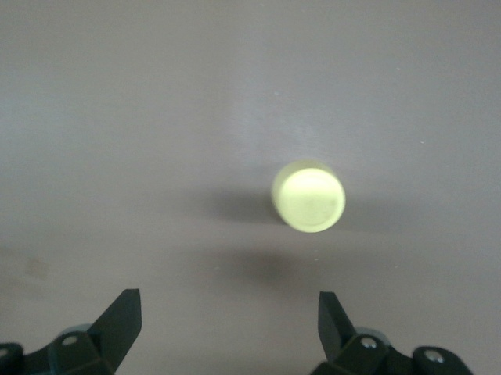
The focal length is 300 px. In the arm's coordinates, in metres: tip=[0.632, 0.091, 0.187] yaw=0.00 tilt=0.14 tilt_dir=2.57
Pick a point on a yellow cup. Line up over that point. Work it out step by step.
Yellow cup: at (311, 198)
Going straight down, the gripper lands at: (260, 233)
Offset right in the image: about 0.051 m
Offset up in the image: about 0.046 m
Image right, in the arm's axes = (cos(yaw), sin(yaw)) = (cos(0.00), sin(0.00)) = (1.000, 0.000)
Image up, in the arm's axes = (-sin(yaw), cos(yaw)) = (0.000, 1.000)
Move = offset right * image right + offset up * image up = 0.051 * (1.000, 0.000) + 0.046 * (0.000, 1.000) = (0.051, 0.046) m
New position = tip + move = (0.632, 0.091) + (0.051, 0.046) = (0.683, 0.137) m
Distance to move = sqrt(0.051^2 + 0.046^2) = 0.069 m
Lined up before the move (within 0.02 m)? 0.069 >= 0.02, so no
